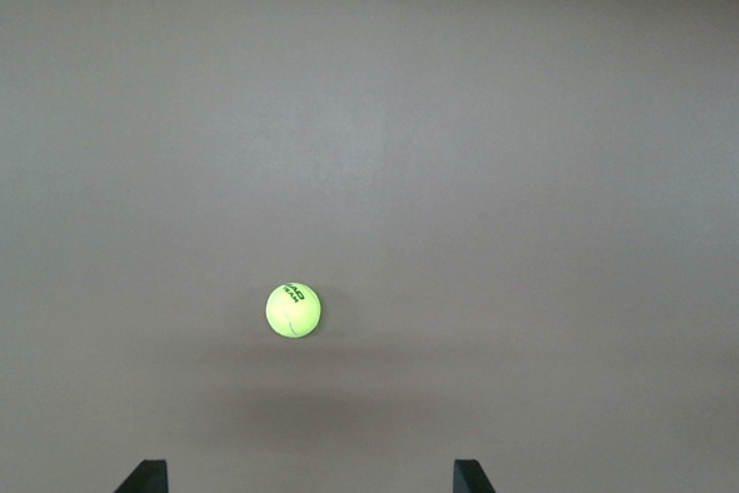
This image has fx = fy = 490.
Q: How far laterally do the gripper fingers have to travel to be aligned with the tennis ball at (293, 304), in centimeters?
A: My estimate is 4.8 cm left.
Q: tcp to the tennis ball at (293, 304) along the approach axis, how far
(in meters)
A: 0.401 m ahead.
